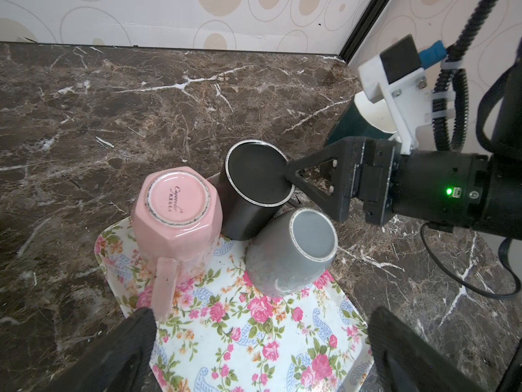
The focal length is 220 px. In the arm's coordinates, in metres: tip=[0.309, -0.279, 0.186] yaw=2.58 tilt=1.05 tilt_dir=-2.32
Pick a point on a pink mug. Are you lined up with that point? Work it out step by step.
Pink mug: at (176, 200)
Where the gripper would land, going straight down: (208, 335)
Gap right in the picture ≈ -0.049 m
Gap up in the picture ≈ 0.084 m
Picture right, in the arm's axes = (cos(yaw), sin(yaw)) = (cos(2.58), sin(2.58)) = (-0.846, 0.533)
Picture up, in the arm's axes = (-sin(yaw), cos(yaw)) = (-0.533, -0.846)
Move = gap right × picture right + gap up × picture up = -0.049 × (-0.846, 0.533) + 0.084 × (-0.533, -0.846) = (-0.003, -0.097) m
New position = tip + move = (0.309, -0.279) + (-0.003, -0.097) = (0.306, -0.376) m
Distance to move = √((-0.003)² + (-0.097)²) = 0.097 m
Lined up (within 0.02 m)? 0.097 ≥ 0.02, so no
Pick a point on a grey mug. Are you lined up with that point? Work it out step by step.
Grey mug: at (289, 254)
Where the gripper would land, going straight down: (208, 335)
Gap right in the picture ≈ 0.056 m
Gap up in the picture ≈ 0.059 m
Picture right, in the arm's axes = (cos(yaw), sin(yaw)) = (cos(2.58), sin(2.58)) = (-0.846, 0.533)
Picture up, in the arm's axes = (-sin(yaw), cos(yaw)) = (-0.533, -0.846)
Move = gap right × picture right + gap up × picture up = 0.056 × (-0.846, 0.533) + 0.059 × (-0.533, -0.846) = (-0.079, -0.020) m
New position = tip + move = (0.309, -0.279) + (-0.079, -0.020) = (0.230, -0.299) m
Distance to move = √((-0.079)² + (-0.020)²) = 0.081 m
Lined up (within 0.02 m)? 0.081 ≥ 0.02, so no
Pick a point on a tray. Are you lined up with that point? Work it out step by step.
Tray: at (256, 339)
Where the gripper would land, going straight down: (208, 335)
Gap right in the picture ≈ 0.053 m
Gap up in the picture ≈ -0.003 m
Picture right, in the arm's axes = (cos(yaw), sin(yaw)) = (cos(2.58), sin(2.58)) = (-0.846, 0.533)
Picture up, in the arm's axes = (-sin(yaw), cos(yaw)) = (-0.533, -0.846)
Move = gap right × picture right + gap up × picture up = 0.053 × (-0.846, 0.533) + (-0.003) × (-0.533, -0.846) = (-0.043, 0.031) m
New position = tip + move = (0.309, -0.279) + (-0.043, 0.031) = (0.266, -0.248) m
Distance to move = √((-0.043)² + 0.031²) = 0.053 m
Lined up (within 0.02 m)? 0.053 ≥ 0.02, so no
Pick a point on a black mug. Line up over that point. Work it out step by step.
Black mug: at (256, 173)
Where the gripper would land, going straight down: (208, 335)
Gap right in the picture ≈ 0.021 m
Gap up in the picture ≈ 0.135 m
Picture right, in the arm's axes = (cos(yaw), sin(yaw)) = (cos(2.58), sin(2.58)) = (-0.846, 0.533)
Picture up, in the arm's axes = (-sin(yaw), cos(yaw)) = (-0.533, -0.846)
Move = gap right × picture right + gap up × picture up = 0.021 × (-0.846, 0.533) + 0.135 × (-0.533, -0.846) = (-0.090, -0.103) m
New position = tip + move = (0.309, -0.279) + (-0.090, -0.103) = (0.219, -0.382) m
Distance to move = √((-0.090)² + (-0.103)²) = 0.137 m
Lined up already (within 0.02 m)? 0.137 ≥ 0.02, so no
